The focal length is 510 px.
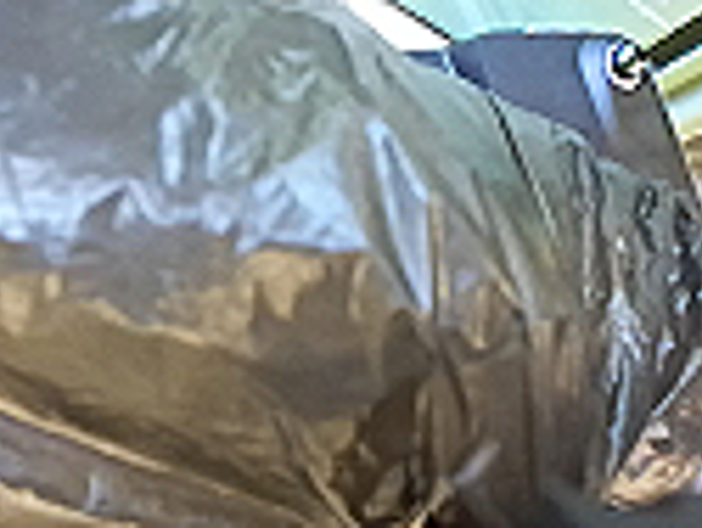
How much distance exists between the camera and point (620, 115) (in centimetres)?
55.6

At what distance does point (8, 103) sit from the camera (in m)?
0.090

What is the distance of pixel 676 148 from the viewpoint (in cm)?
56.9

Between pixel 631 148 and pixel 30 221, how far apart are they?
1.983ft

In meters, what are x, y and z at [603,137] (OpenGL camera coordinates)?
(0.279, 0.140, -0.543)

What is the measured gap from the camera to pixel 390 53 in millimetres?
144

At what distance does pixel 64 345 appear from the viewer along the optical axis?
0.089 metres

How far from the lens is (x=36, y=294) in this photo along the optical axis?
0.086 metres

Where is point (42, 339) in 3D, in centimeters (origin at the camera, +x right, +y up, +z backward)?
(-5.1, -1.3, -8.8)

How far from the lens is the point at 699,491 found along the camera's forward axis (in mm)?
161

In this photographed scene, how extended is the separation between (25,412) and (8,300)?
0.020m

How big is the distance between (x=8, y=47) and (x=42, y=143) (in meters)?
0.020

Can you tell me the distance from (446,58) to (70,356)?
54.5 cm

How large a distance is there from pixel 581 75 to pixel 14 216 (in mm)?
600

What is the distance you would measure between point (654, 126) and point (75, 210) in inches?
25.11

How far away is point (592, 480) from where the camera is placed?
0.434 feet

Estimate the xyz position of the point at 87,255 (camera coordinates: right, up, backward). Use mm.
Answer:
(-44, 1, -88)

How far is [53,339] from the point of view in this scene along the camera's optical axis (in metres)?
0.088
